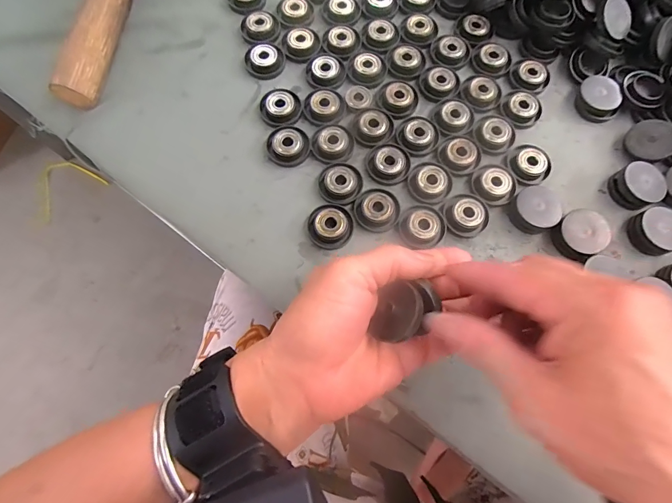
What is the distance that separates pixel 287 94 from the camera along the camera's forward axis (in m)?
0.29

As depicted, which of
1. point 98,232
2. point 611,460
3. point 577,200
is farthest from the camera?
point 98,232

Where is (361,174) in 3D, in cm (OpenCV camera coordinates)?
(1.9, -5.8, 28.3)

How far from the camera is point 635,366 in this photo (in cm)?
12.3

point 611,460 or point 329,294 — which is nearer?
point 611,460

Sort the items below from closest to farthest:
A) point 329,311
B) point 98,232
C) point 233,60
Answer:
point 329,311 → point 233,60 → point 98,232

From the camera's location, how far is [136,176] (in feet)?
0.90

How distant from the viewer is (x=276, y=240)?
0.27 metres

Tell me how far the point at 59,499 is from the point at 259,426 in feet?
0.31

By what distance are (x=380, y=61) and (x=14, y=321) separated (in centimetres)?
110.8

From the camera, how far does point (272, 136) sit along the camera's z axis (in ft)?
0.93

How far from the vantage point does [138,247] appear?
978 millimetres

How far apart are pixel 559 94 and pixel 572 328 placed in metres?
0.26

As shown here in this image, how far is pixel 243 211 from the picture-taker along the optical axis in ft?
0.89

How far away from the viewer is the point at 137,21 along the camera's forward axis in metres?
0.31

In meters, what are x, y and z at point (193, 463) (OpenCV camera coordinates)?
(-0.066, 0.098, 0.173)

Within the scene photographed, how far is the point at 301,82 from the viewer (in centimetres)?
30.8

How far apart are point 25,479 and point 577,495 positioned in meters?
0.29

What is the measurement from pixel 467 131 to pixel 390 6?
0.14 metres

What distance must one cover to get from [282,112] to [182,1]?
0.14 metres

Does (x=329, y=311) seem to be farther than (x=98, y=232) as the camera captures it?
No

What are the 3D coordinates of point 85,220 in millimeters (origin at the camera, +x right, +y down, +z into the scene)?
(-666, -81, 996)

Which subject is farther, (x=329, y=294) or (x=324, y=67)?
(x=324, y=67)
